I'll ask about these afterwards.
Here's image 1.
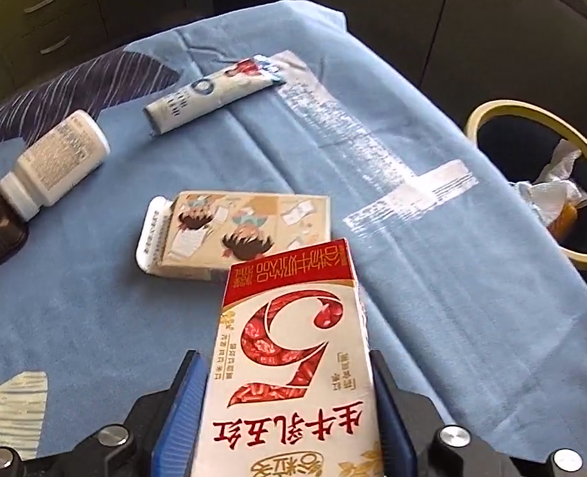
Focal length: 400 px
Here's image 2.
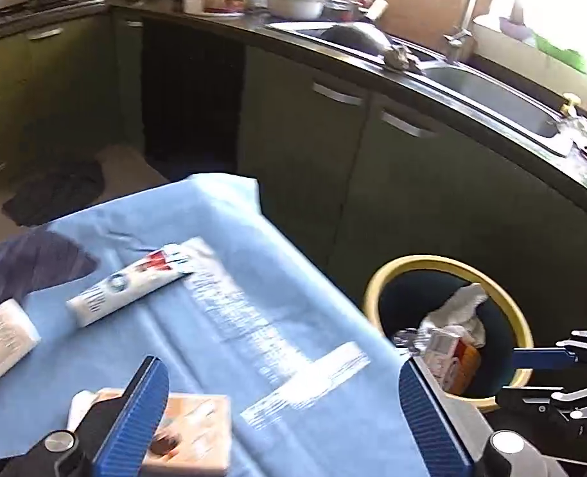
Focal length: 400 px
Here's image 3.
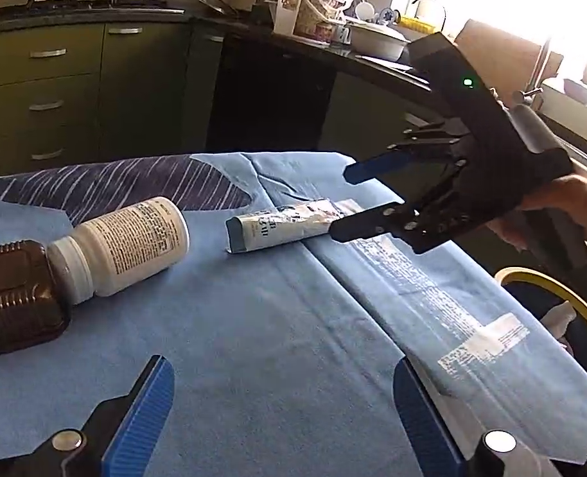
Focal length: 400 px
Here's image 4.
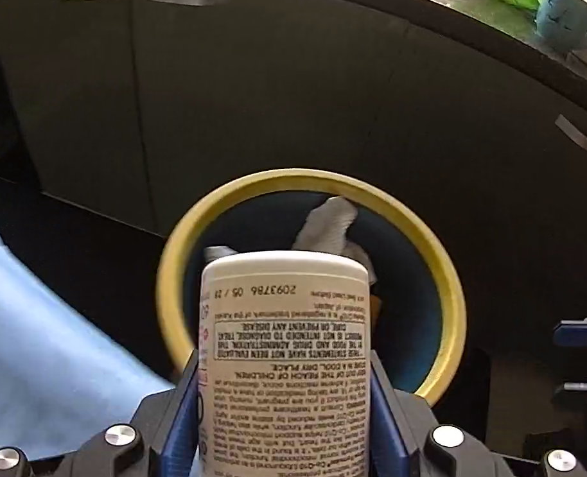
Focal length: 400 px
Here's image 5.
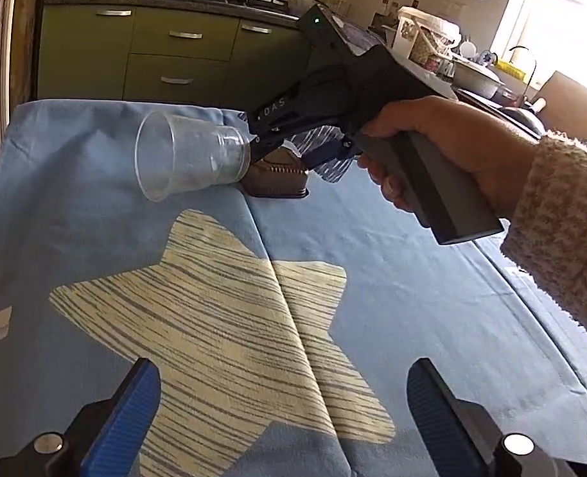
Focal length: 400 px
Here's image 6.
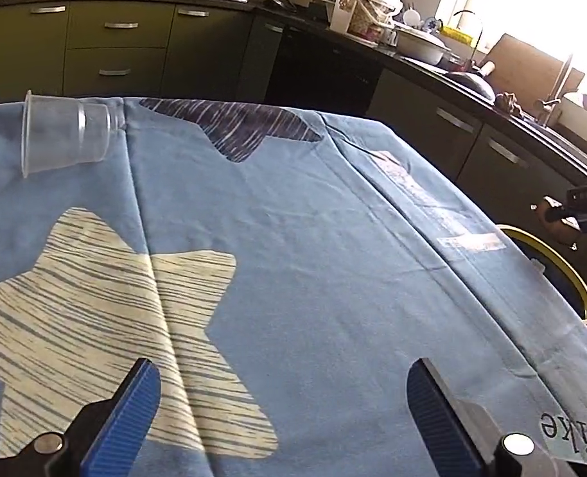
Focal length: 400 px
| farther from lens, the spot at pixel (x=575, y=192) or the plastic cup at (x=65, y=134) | The spot at pixel (x=575, y=192). |
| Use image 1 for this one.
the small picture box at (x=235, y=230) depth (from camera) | 24 centimeters. |
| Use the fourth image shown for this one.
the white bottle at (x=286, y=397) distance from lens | 8 centimeters. |
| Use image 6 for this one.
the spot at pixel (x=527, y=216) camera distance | 85 centimeters. |
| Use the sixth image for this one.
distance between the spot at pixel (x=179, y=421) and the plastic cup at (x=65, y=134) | 25 centimeters. |
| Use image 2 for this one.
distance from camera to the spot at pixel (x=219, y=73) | 108 centimeters. |
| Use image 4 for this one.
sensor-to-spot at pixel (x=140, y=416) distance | 8 centimeters. |
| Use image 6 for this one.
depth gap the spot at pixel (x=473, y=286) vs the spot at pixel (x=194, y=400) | 16 centimeters. |
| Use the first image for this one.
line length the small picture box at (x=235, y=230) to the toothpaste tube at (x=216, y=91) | 13 centimeters. |
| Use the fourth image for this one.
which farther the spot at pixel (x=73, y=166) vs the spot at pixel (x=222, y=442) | The spot at pixel (x=73, y=166). |
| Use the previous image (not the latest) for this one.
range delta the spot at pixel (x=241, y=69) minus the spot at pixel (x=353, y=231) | 138 centimeters. |
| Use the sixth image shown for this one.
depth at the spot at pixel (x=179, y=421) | 17 centimeters. |
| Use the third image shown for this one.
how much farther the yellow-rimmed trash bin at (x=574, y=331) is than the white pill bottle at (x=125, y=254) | 25 centimeters. |
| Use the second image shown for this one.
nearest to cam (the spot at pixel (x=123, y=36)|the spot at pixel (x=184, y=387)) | The spot at pixel (x=184, y=387). |
